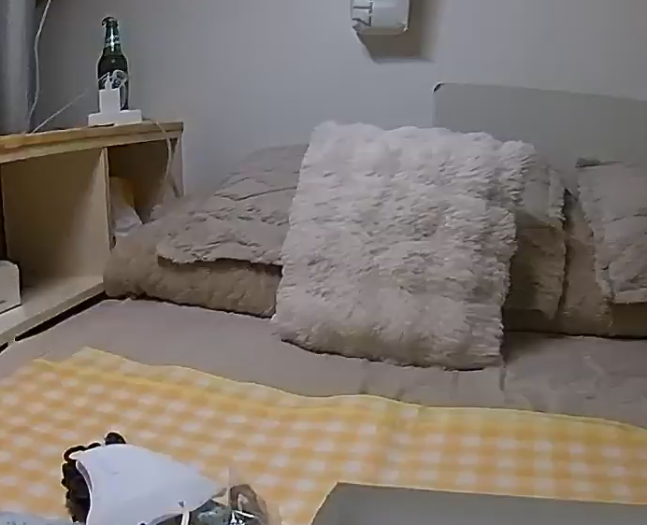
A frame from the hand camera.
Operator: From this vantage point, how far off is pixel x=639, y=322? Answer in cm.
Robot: 105.6
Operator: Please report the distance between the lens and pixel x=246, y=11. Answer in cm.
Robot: 147.2
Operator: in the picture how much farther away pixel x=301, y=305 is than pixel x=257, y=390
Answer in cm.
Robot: 18.0
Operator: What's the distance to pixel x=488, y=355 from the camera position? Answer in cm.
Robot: 94.6
